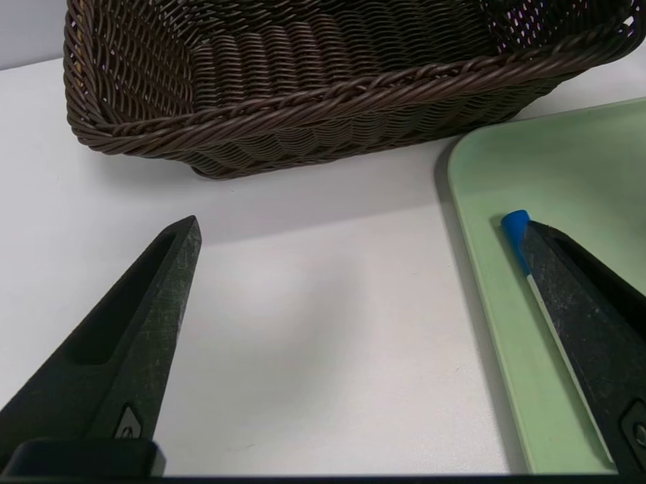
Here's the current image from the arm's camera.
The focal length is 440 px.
Is the basket @ x=300, y=102 less than 10 inches from the camera?
1. No 2. Yes
2
camera distance: point x=79, y=419 less than the tray @ x=603, y=169?
1. Yes 2. No
1
Which is the far one, point x=561, y=395 or point x=11, y=383?
1. point x=561, y=395 2. point x=11, y=383
2
